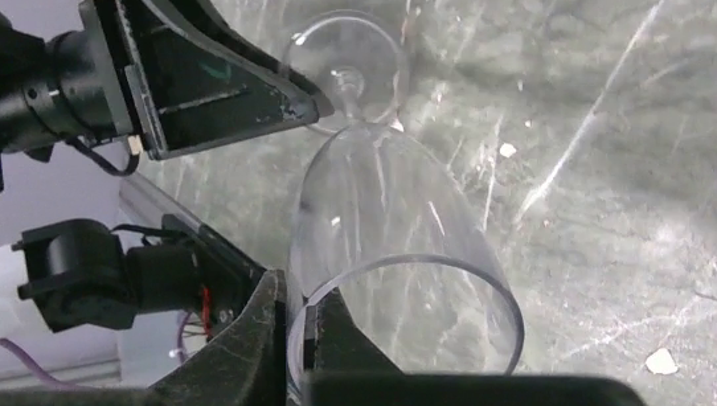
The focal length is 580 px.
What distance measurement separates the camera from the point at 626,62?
22.1cm

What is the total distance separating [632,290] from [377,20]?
0.203 metres

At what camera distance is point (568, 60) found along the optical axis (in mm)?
240

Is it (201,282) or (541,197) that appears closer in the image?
(541,197)

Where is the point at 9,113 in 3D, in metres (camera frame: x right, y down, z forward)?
(-0.185, -0.048, 0.296)

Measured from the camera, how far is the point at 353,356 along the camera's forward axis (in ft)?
0.292

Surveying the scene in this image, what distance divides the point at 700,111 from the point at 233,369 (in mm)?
187

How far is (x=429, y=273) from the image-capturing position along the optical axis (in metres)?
0.307

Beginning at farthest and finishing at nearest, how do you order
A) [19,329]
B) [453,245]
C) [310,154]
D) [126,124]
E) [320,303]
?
1. [19,329]
2. [310,154]
3. [126,124]
4. [453,245]
5. [320,303]

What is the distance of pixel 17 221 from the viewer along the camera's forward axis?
2.309 feet

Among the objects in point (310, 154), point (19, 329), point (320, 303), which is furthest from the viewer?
point (19, 329)

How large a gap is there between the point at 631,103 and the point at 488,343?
124 millimetres

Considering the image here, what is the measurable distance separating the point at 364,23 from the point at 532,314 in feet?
0.623

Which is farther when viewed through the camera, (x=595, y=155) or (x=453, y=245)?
(x=595, y=155)

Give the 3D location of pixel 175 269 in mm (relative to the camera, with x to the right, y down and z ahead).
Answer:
(-163, 59, 501)

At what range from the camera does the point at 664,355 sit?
0.210 metres

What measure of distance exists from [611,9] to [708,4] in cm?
3.4

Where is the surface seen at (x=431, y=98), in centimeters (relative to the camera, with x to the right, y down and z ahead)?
(3.8, -5.4, 30.2)

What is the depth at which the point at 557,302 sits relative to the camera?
245mm

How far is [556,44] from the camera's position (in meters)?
0.244

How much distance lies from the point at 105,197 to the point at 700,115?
0.729 m

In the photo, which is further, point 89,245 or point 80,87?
point 89,245

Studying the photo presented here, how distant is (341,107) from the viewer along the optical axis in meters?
0.340
